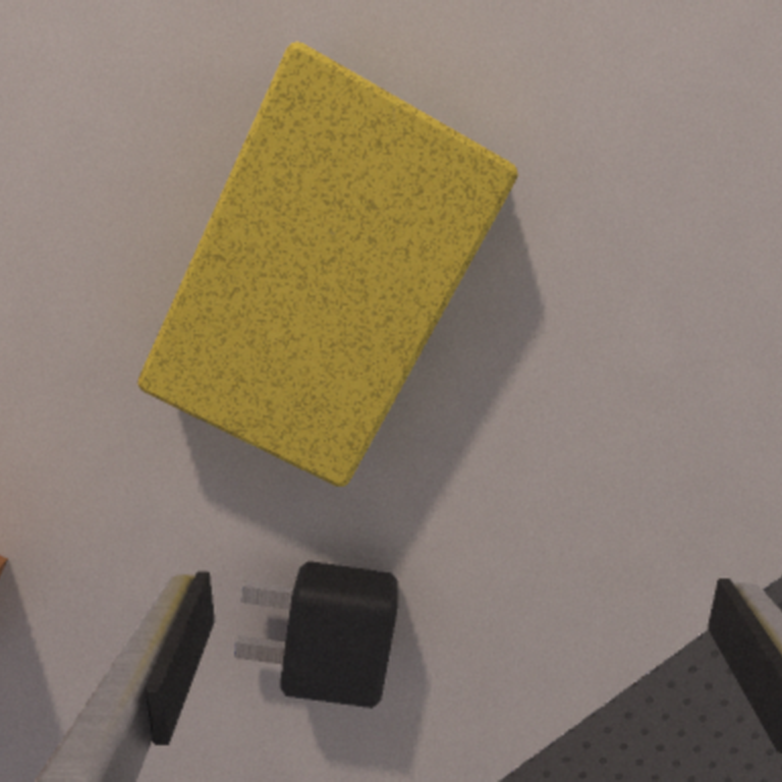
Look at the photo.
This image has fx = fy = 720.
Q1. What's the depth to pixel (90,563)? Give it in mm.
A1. Approximately 255 mm.

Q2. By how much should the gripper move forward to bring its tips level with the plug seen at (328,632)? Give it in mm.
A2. Approximately 92 mm.

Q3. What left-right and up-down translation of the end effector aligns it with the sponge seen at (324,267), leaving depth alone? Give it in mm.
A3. Left by 32 mm / up by 32 mm.

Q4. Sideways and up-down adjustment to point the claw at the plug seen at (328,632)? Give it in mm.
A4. Left by 35 mm / down by 86 mm.

